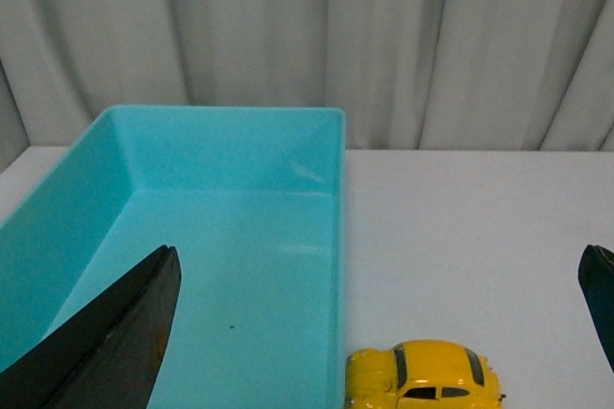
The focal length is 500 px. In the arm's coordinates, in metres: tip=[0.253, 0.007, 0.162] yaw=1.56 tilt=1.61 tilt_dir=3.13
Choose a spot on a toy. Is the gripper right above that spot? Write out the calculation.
Toy: at (423, 380)
Spot straight below the gripper: below the image
Offset right in the image: about 0.057 m
Offset up in the image: about 0.127 m
Image right, in the arm's axes = (cos(yaw), sin(yaw)) = (cos(1.56), sin(1.56)) = (0.011, 1.000)
Image up, in the arm's axes = (-sin(yaw), cos(yaw)) = (-1.000, 0.011)
Move = offset right * image right + offset up * image up = 0.057 * (0.011, 1.000) + 0.127 * (-1.000, 0.011) = (-0.126, 0.058) m
Target = tip + move = (0.253, 0.007) + (-0.126, 0.058) = (0.127, 0.065) m
Distance to move = sqrt((-0.126)^2 + 0.058^2) = 0.139 m
Lined up (within 0.02 m)? 0.139 >= 0.02, so no
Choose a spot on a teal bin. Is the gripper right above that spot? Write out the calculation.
Teal bin: at (229, 382)
Spot straight below the gripper: below the image
Offset right in the image: about -0.074 m
Offset up in the image: about 0.160 m
Image right, in the arm's axes = (cos(yaw), sin(yaw)) = (cos(1.56), sin(1.56)) = (0.011, 1.000)
Image up, in the arm's axes = (-sin(yaw), cos(yaw)) = (-1.000, 0.011)
Move = offset right * image right + offset up * image up = -0.074 * (0.011, 1.000) + 0.160 * (-1.000, 0.011) = (-0.161, -0.072) m
Target = tip + move = (0.253, 0.007) + (-0.161, -0.072) = (0.092, -0.065) m
Distance to move = sqrt((-0.161)^2 + (-0.072)^2) = 0.176 m
Lined up (within 0.02 m)? 0.176 >= 0.02, so no
